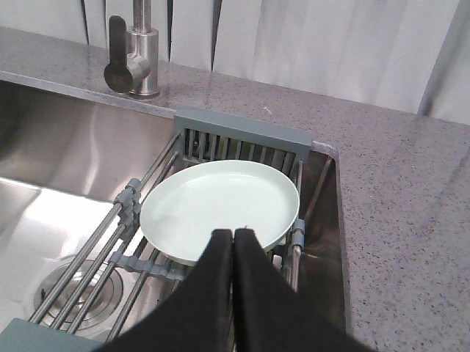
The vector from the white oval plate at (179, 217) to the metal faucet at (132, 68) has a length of 8.1 inches.
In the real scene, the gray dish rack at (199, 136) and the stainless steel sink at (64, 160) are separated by 9.4 inches, point to point.
